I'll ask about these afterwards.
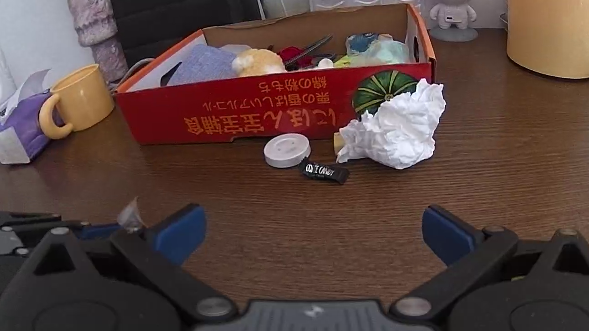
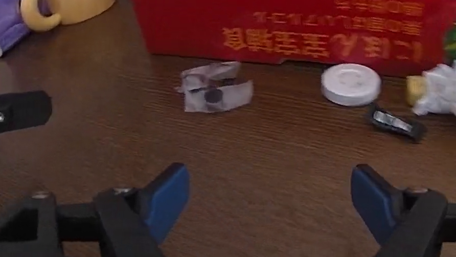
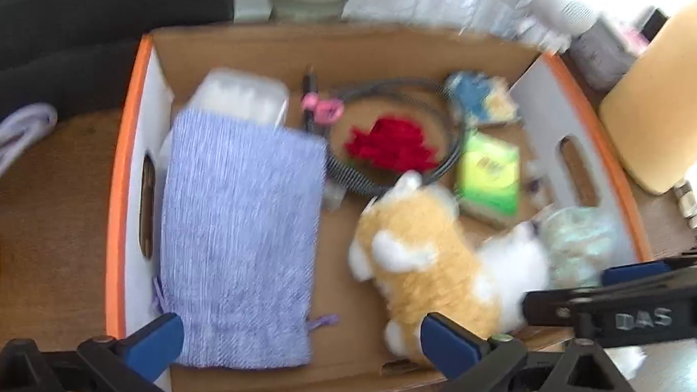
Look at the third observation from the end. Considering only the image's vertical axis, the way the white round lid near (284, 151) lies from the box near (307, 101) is down.
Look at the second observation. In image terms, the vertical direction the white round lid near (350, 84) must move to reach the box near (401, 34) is up.
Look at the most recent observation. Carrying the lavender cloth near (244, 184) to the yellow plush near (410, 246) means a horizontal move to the right in the frame.
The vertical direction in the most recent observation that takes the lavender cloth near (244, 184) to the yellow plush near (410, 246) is down.
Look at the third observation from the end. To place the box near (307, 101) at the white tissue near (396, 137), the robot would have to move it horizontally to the right in the image.
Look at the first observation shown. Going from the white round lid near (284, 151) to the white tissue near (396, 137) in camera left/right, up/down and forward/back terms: 8.5 centimetres right, 1.4 centimetres up and 5.1 centimetres back.
